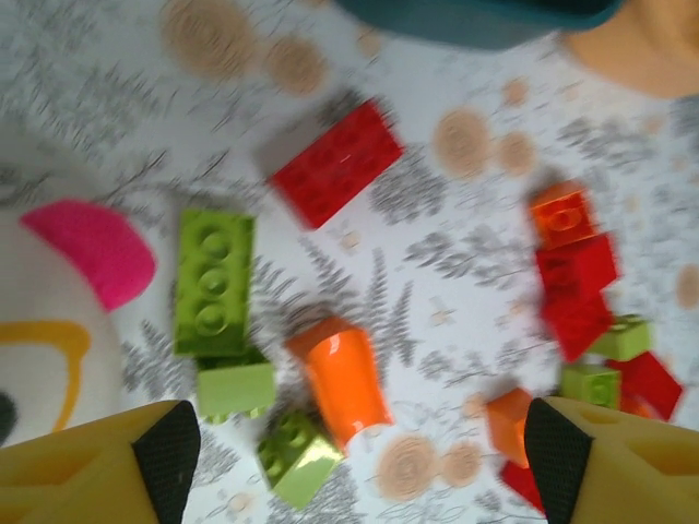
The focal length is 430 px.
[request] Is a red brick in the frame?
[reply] Yep
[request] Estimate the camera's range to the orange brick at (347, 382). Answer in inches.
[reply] 8.0 inches
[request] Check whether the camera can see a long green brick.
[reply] Yep
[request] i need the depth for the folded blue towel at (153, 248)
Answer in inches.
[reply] Folded blue towel not visible
